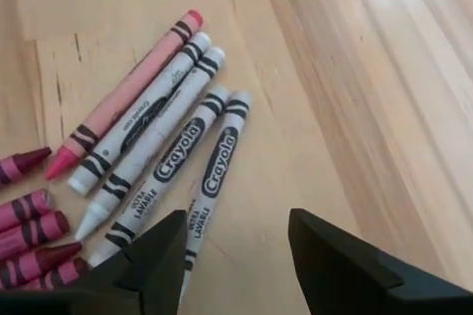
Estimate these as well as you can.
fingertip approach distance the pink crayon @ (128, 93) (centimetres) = 3.5
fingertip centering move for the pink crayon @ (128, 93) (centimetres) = 4.3 left / 3.7 up
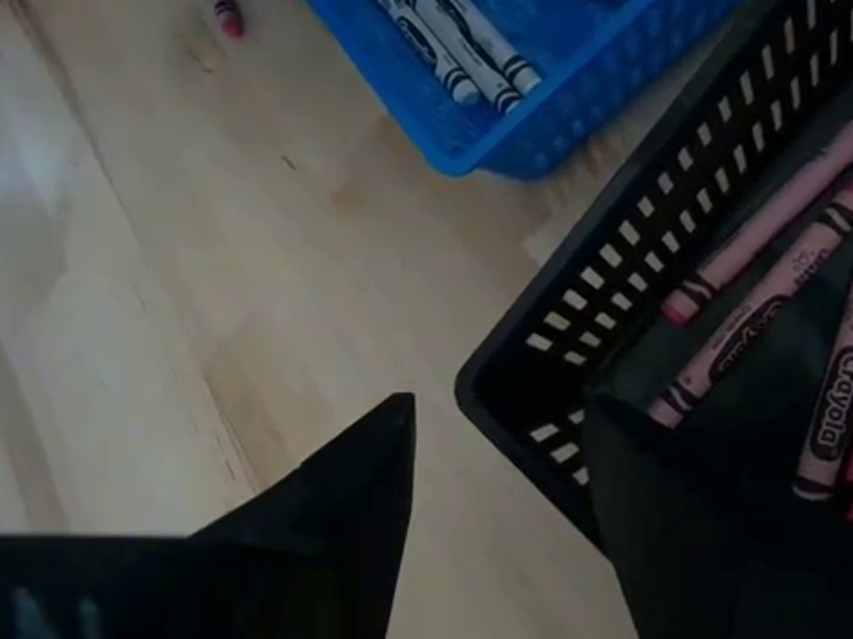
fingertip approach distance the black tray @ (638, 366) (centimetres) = 6.0
